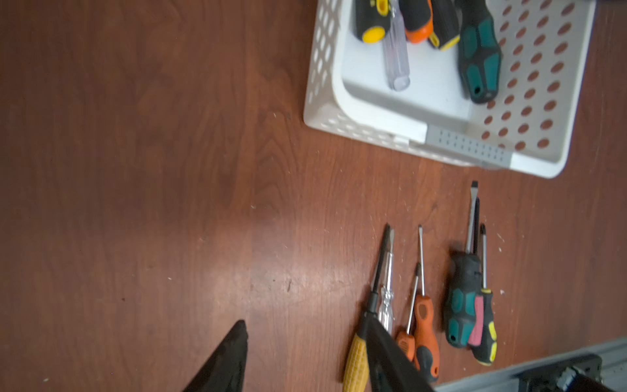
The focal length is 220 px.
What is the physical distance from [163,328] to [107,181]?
0.366 ft

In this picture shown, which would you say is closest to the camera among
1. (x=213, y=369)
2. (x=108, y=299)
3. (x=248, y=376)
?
(x=213, y=369)

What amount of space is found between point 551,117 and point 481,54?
0.264 feet

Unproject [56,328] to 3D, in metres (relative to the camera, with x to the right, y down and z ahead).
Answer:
(-0.176, 0.083, 0.152)

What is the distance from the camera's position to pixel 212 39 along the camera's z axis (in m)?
0.167

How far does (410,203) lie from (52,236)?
0.972ft

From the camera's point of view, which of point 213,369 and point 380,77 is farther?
point 380,77

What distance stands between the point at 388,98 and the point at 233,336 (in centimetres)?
22.2

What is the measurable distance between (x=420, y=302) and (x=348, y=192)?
0.138 m

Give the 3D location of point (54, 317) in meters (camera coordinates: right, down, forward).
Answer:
(-0.177, 0.076, 0.151)

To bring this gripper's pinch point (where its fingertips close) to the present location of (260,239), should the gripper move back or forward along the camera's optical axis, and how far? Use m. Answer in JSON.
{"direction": "forward", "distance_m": 0.096}

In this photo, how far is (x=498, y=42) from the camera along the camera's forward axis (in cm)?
22.8

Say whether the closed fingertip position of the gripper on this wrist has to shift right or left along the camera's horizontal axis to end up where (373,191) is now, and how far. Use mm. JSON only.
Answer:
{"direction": "right", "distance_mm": 65}

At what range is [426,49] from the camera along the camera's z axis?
0.226 meters

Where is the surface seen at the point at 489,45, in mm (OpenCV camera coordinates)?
(171, -137, 208)

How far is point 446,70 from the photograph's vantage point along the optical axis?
23.5 cm

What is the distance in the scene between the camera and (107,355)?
163 mm

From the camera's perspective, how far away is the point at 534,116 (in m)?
0.193

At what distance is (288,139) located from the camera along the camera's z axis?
191mm

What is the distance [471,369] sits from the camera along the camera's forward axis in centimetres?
28.8

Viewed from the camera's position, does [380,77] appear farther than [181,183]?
Yes

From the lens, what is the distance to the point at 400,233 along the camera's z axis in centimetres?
23.5

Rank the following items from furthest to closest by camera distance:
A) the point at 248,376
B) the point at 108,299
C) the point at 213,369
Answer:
1. the point at 248,376
2. the point at 108,299
3. the point at 213,369

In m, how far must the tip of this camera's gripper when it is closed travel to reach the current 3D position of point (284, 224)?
0.108

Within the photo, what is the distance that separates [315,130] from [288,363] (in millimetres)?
204

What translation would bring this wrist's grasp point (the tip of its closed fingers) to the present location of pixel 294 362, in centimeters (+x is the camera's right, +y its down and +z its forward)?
(-1.3, 9.4, 11.5)
